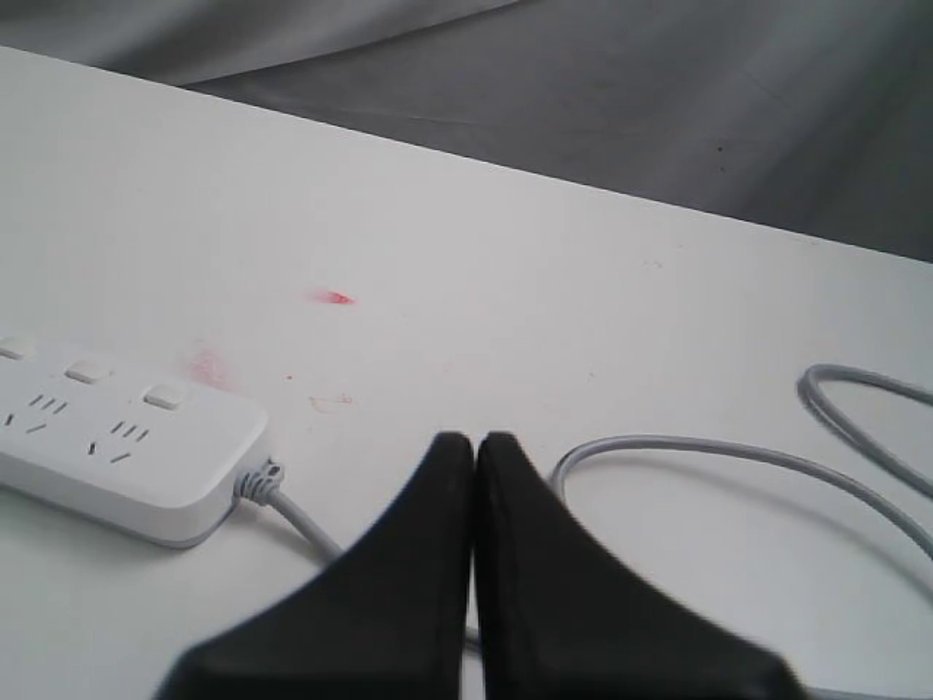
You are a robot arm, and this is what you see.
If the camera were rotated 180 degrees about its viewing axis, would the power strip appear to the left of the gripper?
No.

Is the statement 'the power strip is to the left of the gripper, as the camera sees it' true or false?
True.

